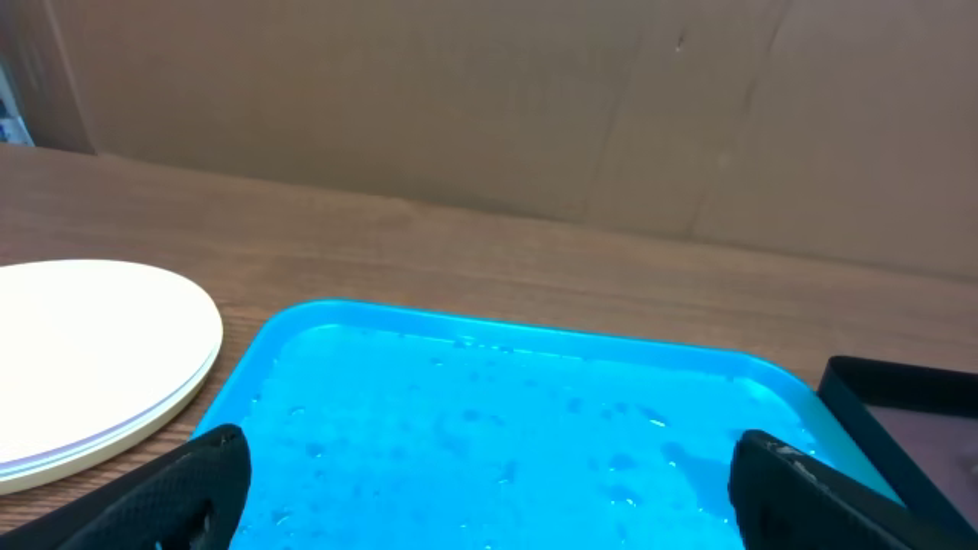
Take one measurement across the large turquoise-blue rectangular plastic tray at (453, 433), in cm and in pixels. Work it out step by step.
Actual size ≈ 40.8 cm
Edges: (200, 424), (838, 424)
Apparent size = 838 - 200 = 638 px
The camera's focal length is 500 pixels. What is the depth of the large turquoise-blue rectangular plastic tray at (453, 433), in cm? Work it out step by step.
Depth = focal length · actual size / apparent size = 500 · 40.8 / 638 = 32.0 cm
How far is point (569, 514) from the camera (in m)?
0.266
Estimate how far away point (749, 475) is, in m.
0.089
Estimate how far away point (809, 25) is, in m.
0.506
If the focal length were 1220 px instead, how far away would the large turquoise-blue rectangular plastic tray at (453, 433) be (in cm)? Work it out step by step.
Depth = focal length · actual size / apparent size = 1220 · 40.8 / 638 = 78.0 cm
